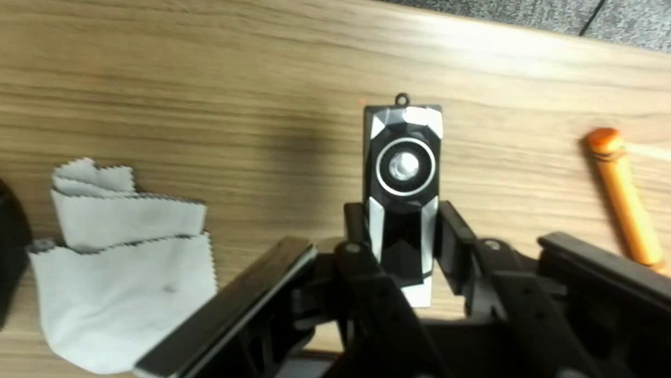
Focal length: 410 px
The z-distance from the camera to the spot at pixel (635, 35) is 938 mm.
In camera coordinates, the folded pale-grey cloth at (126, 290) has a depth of 244 mm.
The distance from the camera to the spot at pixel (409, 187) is 151 mm.
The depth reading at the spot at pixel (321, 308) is 118 mm.
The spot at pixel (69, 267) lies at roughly 236 mm from the camera.
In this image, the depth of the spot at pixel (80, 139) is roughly 225 mm.
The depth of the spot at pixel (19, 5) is 201 mm.
